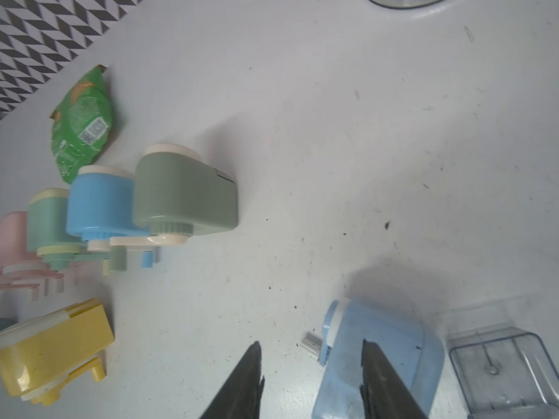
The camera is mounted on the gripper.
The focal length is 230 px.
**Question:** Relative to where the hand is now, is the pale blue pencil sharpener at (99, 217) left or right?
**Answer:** Left

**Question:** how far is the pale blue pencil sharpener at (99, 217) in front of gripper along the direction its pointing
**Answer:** 14.1 cm

